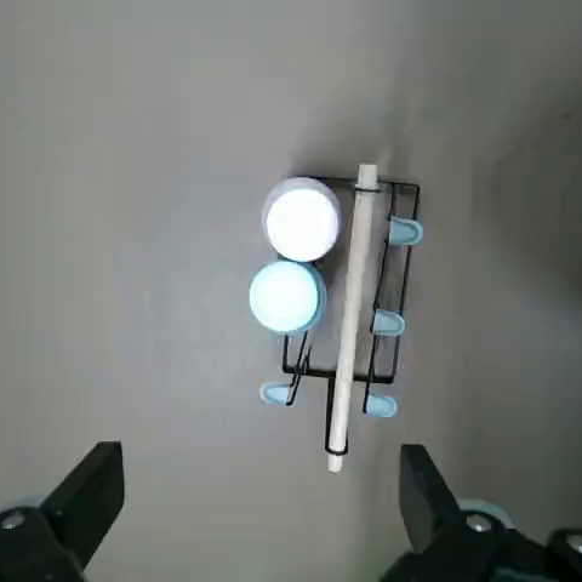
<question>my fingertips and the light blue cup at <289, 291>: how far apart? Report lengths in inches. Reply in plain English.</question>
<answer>The distance separating the light blue cup at <289, 291> from the fingertips is 9.1 in.</answer>
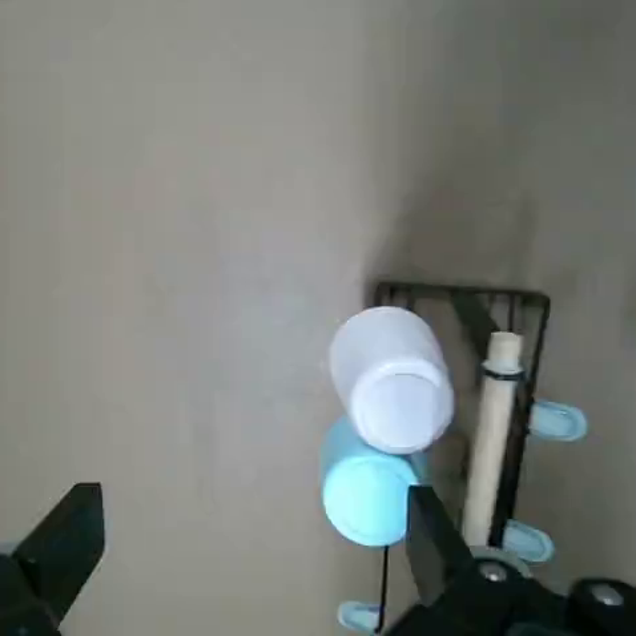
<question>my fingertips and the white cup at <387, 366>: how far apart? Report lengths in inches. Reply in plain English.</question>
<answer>The distance separating the white cup at <387, 366> from the fingertips is 5.0 in.</answer>
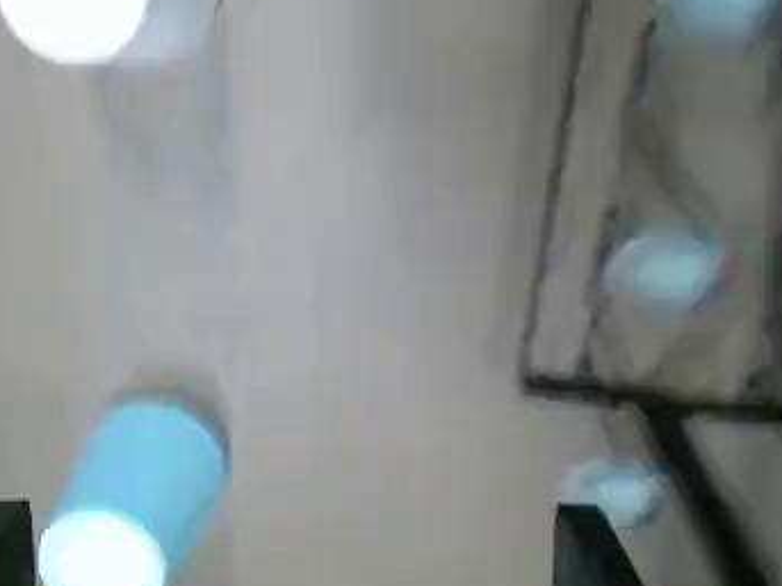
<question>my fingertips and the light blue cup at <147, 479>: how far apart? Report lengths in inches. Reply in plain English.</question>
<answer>The distance separating the light blue cup at <147, 479> from the fingertips is 10.6 in.</answer>
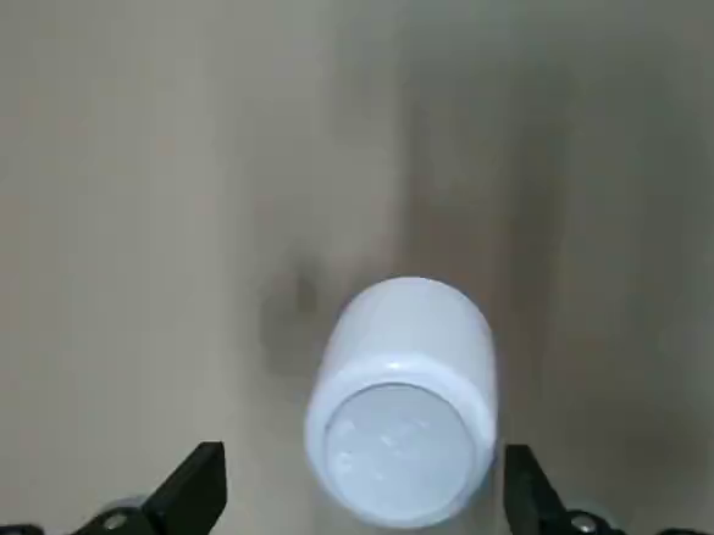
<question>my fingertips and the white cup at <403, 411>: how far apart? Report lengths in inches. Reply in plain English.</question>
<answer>The distance separating the white cup at <403, 411> from the fingertips is 1.3 in.</answer>
